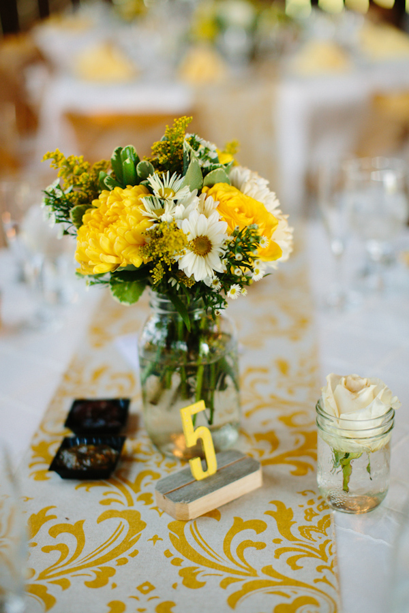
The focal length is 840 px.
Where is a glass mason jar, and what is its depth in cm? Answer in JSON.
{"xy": [189, 376], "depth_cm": 75.6}
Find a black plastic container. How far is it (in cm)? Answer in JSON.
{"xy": [87, 457], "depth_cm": 76.3}
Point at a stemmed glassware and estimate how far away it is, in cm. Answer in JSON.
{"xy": [335, 226], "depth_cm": 107.2}
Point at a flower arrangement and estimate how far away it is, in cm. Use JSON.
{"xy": [180, 264], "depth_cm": 67.1}
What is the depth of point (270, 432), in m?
0.817
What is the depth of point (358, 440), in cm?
67.6
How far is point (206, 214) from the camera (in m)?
0.690
